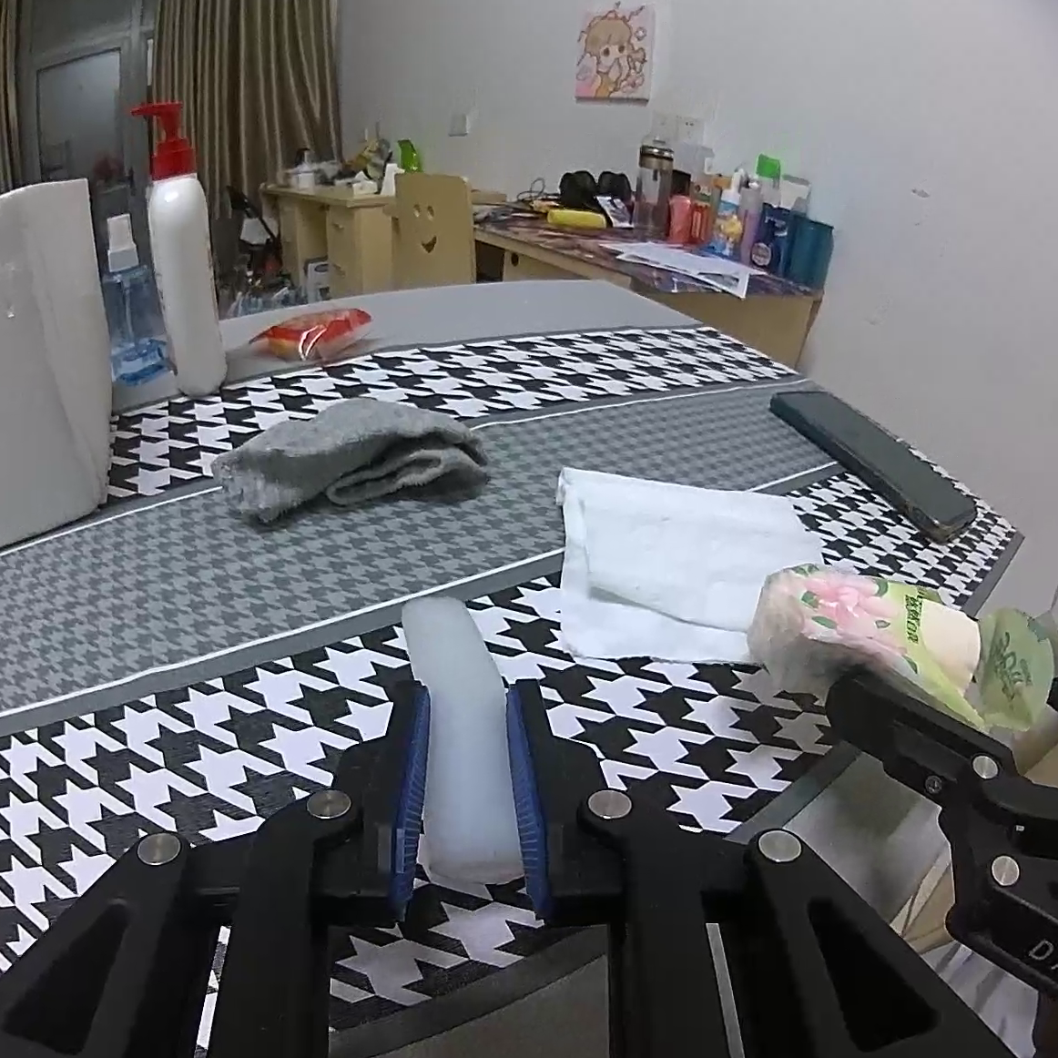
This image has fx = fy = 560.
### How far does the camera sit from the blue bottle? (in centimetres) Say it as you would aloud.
thirty-two centimetres

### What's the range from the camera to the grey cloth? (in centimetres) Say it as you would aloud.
twenty-three centimetres

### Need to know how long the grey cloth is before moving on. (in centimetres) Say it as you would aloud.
eleven centimetres

